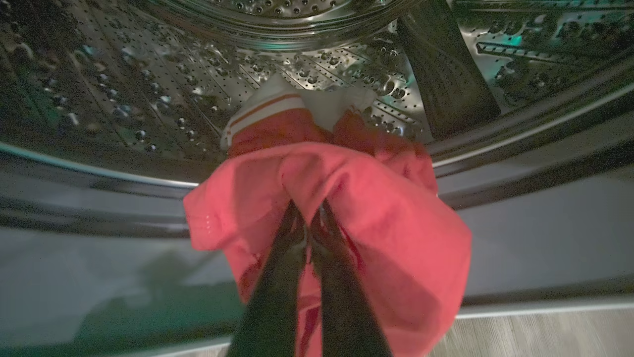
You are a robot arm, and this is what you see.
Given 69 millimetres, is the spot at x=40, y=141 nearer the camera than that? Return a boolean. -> false
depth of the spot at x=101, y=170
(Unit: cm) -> Close to 13.8 centimetres.
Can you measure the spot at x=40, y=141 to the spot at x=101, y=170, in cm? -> About 3.0 centimetres, straight-line.
